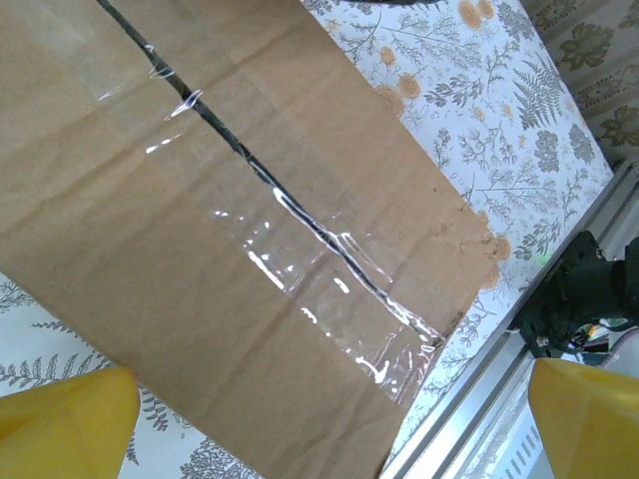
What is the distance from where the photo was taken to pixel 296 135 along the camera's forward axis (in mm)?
135

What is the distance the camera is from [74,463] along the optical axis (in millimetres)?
73

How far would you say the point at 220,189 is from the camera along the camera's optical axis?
0.12 meters

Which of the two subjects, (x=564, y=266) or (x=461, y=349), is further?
(x=564, y=266)

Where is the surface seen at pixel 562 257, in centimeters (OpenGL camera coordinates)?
(29.3, -2.2, -47.1)

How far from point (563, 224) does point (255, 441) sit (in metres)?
0.52

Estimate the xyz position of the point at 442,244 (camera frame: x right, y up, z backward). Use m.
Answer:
(0.048, -0.002, -0.157)

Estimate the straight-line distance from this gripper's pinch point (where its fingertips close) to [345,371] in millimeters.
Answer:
35

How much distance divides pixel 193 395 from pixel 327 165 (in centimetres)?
8.6

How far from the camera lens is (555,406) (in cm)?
8.3

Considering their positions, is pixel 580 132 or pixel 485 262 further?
pixel 580 132

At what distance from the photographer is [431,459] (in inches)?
13.08

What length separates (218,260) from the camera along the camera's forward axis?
11.6 centimetres

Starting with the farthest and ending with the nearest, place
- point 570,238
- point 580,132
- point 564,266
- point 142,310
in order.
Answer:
point 580,132 > point 570,238 > point 564,266 > point 142,310

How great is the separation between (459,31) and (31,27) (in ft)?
1.61

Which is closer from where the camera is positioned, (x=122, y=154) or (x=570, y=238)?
(x=122, y=154)

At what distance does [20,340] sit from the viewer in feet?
0.72

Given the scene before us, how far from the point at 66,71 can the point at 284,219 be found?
0.241ft

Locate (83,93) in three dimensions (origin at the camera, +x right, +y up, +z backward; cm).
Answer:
(-6.6, 4.1, -10.7)

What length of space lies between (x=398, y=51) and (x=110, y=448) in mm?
436

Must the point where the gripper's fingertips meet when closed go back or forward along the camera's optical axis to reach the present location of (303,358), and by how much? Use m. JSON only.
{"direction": "forward", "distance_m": 0.028}

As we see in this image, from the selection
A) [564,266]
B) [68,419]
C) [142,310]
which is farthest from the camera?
[564,266]

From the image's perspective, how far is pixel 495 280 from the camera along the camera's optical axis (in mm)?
415

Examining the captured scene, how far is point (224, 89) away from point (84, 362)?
0.20 m

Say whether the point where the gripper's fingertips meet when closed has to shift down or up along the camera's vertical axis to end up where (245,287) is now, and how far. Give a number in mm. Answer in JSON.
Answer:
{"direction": "up", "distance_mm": 20}

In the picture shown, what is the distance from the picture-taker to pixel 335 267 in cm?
13.3

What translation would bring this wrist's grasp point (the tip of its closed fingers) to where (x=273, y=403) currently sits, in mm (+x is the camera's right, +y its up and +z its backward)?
(-17, -15, -22)
